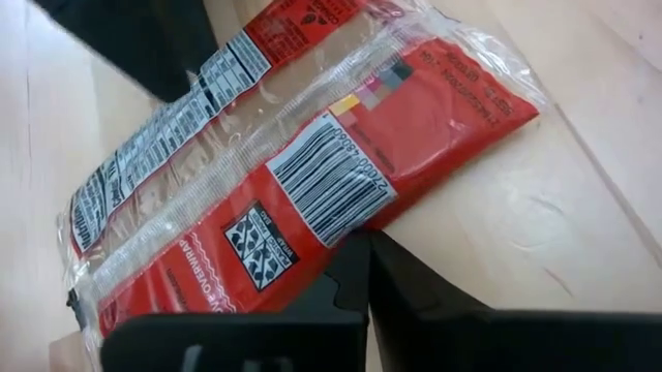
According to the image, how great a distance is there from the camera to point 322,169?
116 mm

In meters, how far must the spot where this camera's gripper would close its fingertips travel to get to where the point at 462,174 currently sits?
0.040

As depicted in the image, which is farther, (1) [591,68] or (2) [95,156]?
(2) [95,156]

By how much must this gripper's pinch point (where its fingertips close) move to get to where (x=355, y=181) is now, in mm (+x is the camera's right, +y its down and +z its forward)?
(-3, -20, 3)

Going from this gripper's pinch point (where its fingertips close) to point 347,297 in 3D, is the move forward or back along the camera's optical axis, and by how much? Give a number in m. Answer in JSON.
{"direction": "back", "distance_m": 0.045}

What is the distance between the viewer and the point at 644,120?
99 millimetres

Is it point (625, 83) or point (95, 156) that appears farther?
point (95, 156)

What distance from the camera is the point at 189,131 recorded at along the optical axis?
5.59 inches

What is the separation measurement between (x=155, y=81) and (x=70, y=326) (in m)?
0.120

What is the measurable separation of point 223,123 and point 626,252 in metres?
0.140

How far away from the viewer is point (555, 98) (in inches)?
4.26

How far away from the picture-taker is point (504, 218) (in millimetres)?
103

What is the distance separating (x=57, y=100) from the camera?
0.209m

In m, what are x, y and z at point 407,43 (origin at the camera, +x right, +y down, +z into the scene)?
(0.027, -0.052, 0.121)

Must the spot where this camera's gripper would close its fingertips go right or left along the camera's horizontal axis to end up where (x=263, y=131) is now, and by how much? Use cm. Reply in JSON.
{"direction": "left", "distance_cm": 3.7}

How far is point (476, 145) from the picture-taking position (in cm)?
10.6

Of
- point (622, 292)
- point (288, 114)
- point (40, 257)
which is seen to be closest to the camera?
point (622, 292)

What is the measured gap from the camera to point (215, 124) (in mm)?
139

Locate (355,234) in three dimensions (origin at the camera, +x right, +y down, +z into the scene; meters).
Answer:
(0.007, 0.014, 0.101)

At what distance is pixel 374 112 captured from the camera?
0.117 meters

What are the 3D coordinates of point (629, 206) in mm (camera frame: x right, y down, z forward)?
(84, 5, 94)

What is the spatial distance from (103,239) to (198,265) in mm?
54

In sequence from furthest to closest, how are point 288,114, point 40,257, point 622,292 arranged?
point 40,257
point 288,114
point 622,292

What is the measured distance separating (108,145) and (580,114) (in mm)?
214

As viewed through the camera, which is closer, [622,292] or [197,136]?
[622,292]
